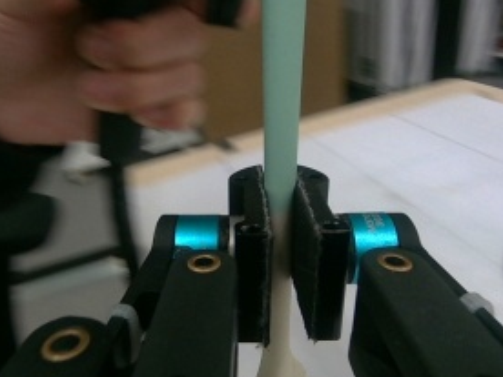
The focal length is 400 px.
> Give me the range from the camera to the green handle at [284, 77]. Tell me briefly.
The camera is 3.4 in from the green handle at [284, 77].
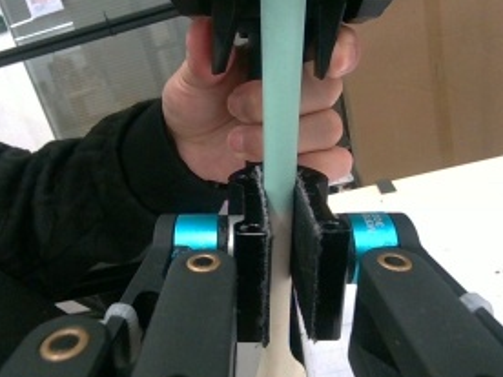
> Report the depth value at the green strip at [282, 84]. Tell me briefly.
Around 3.4 in.
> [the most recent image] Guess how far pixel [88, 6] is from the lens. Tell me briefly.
Pixel [88, 6] sits about 84.3 in away.
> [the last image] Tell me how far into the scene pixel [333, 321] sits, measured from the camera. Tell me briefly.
Its depth is about 3.3 in.
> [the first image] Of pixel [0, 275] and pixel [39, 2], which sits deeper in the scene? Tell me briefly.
It would be pixel [0, 275].
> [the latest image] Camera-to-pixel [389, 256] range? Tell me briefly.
2.9 in from the camera.
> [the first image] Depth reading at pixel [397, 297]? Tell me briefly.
Depth: 2.4 in.
